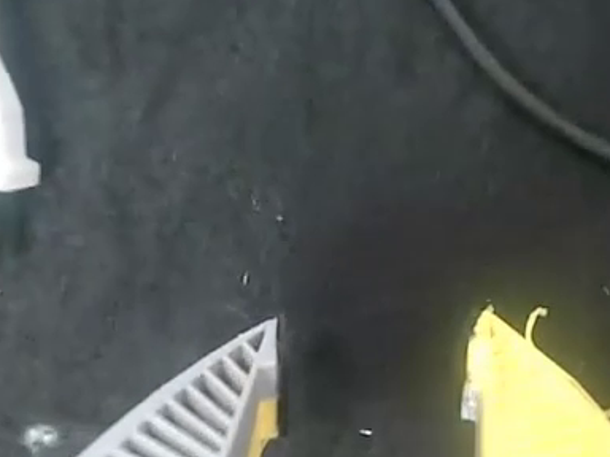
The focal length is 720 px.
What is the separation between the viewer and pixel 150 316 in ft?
0.439

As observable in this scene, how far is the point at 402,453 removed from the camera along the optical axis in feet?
0.441

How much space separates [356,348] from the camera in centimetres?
13.2

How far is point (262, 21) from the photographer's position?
0.416 ft

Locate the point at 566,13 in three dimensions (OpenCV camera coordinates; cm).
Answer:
(4.6, -3.8, 12.4)

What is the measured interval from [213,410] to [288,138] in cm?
5.0

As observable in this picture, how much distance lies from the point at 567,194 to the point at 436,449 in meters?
0.053

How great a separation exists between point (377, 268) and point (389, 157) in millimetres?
20

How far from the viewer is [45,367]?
136mm

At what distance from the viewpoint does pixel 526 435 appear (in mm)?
94

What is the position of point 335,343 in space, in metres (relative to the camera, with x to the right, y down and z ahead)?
(0.006, 0.021, 0.133)

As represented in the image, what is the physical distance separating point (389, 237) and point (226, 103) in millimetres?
37

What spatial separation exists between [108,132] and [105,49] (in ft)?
0.046

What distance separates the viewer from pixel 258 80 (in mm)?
128

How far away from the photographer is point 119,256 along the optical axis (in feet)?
0.436

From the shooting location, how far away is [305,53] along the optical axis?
12.7cm

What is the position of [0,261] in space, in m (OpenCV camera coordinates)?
(-0.054, 0.006, 0.134)

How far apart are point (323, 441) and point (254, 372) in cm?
3.4
